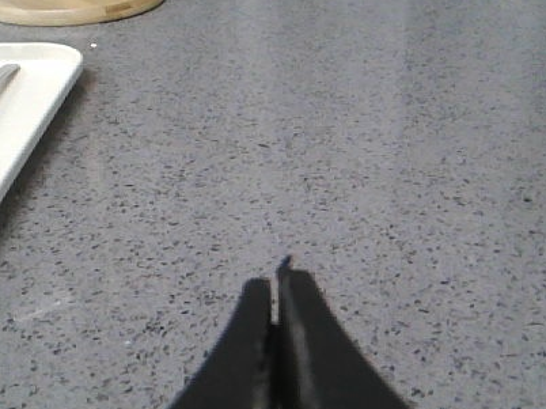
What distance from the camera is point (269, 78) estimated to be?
1.358ft

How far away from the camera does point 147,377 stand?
0.696ft

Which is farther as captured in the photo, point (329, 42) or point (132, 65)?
point (329, 42)

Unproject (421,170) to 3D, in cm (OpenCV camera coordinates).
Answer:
(7.0, -1.6, 31.6)

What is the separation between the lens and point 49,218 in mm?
285

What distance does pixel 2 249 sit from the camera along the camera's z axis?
0.27m

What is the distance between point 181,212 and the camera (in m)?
0.29

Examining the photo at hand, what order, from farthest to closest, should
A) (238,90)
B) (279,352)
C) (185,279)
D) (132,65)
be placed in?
1. (132,65)
2. (238,90)
3. (185,279)
4. (279,352)

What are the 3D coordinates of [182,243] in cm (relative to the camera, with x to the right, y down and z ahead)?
(-3.6, 1.6, 26.9)

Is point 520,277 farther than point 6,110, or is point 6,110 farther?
point 6,110

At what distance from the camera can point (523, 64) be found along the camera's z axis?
1.408 feet

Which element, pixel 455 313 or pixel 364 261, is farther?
pixel 364 261

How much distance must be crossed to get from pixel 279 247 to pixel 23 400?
0.10m

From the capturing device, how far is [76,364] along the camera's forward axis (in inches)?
8.52

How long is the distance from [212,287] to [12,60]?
0.872 feet

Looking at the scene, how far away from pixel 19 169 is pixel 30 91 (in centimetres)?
10.8

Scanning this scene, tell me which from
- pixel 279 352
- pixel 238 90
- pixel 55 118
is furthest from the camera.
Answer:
pixel 238 90

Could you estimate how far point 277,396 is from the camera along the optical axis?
0.09m

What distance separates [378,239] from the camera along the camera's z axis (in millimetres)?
270

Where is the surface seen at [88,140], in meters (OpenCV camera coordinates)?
(-0.095, -0.033, 0.343)

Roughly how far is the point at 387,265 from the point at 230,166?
0.325 ft

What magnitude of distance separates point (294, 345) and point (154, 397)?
0.13 meters
